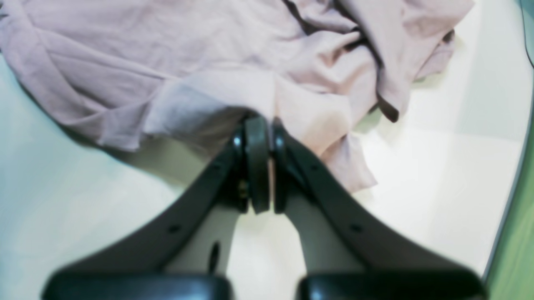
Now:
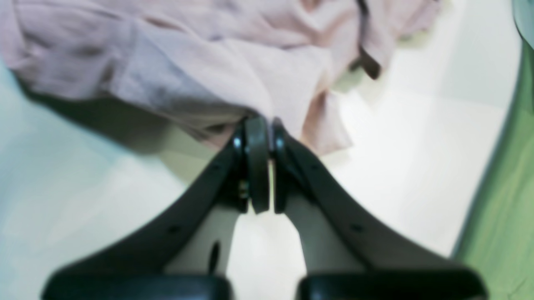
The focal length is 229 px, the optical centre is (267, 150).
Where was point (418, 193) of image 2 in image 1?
[442, 229]
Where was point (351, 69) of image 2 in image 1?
[369, 112]
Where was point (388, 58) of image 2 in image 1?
[405, 103]
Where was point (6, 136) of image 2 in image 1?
[64, 183]
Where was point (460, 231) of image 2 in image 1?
[490, 269]
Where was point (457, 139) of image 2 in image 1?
[478, 174]
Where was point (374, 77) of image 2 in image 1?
[393, 121]
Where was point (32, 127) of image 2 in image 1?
[86, 174]
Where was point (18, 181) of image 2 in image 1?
[72, 223]
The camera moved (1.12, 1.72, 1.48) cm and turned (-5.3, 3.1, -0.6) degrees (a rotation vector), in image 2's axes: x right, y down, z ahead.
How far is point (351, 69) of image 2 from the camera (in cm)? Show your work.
In image 1: (369, 112)
Lens distortion: small
Without the rotation = (369, 112) rotated by (5.3, -3.1, 0.6) degrees = (357, 92)
Disparity in y = 92 - 69 = 23 px
Pixels from centre = 92 - 150 = -58 px
Depth = (focal length * move down - pixels from centre * move ahead) / disparity = (229 * 1.72 - (-58) * 1.48) / 23 = (393.88 - (-85.84)) / 23 = 479.72 / 23 = 20.9 cm
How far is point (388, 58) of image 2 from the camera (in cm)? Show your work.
In image 1: (405, 103)
Lens distortion: small
Without the rotation = (405, 103) rotated by (5.3, -3.1, 0.6) degrees = (392, 84)
Disparity in y = 84 - 58 = 26 px
Pixels from centre = 84 - 150 = -66 px
Depth = (focal length * move down - pixels from centre * move ahead) / disparity = (229 * 1.72 - (-66) * 1.48) / 26 = (393.88 - (-97.68)) / 26 = 491.56 / 26 = 18.9 cm
